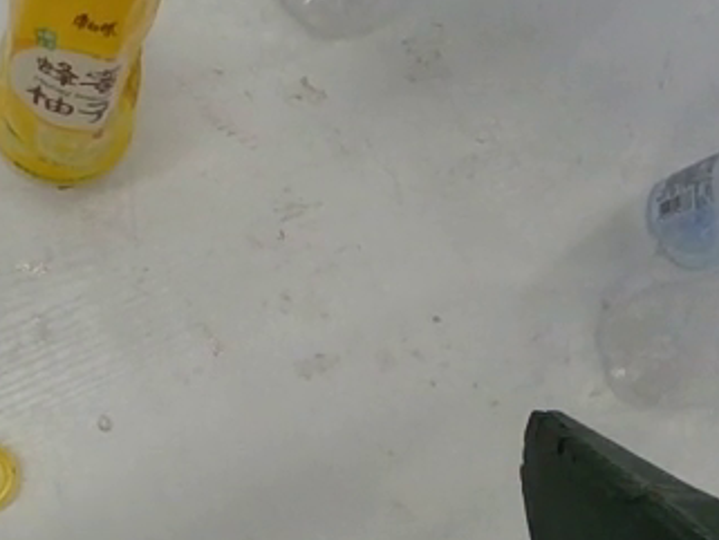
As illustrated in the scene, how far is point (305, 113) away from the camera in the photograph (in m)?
0.48

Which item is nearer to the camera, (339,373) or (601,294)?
(339,373)

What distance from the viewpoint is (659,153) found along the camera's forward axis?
542 mm

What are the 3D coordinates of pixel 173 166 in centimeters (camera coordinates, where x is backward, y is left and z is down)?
(-45.3, 8.8, -4.8)

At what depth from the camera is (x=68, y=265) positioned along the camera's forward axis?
428mm

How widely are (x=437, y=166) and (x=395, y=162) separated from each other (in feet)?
0.07

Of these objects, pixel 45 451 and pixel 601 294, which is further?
pixel 601 294

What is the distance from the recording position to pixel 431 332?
0.48 m

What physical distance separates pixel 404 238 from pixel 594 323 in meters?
0.11

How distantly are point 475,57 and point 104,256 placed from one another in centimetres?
22.1

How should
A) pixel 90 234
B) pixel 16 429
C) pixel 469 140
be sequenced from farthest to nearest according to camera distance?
pixel 469 140
pixel 90 234
pixel 16 429

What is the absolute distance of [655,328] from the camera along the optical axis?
46.6 cm

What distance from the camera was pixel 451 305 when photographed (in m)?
0.48

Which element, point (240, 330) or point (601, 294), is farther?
point (601, 294)

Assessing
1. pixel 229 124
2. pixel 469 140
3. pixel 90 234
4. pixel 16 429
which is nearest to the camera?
pixel 16 429

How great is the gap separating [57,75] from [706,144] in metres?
0.37

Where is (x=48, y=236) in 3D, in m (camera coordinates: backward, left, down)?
(-0.427, 0.141, -0.015)

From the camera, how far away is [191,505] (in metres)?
0.42

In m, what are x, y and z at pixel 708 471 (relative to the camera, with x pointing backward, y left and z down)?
(-0.513, -0.179, 0.104)

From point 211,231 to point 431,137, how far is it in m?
0.12

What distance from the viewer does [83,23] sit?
0.29 m

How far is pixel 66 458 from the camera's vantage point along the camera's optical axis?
411mm

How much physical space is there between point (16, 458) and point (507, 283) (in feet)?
0.82
